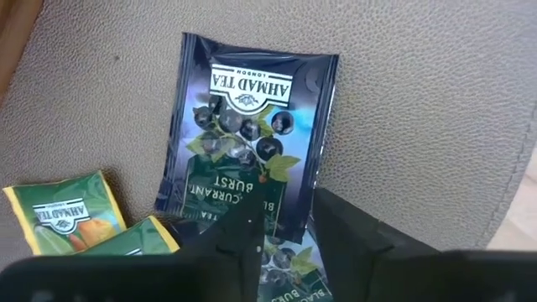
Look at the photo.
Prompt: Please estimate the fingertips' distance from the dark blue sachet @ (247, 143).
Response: Roughly 2.9 cm

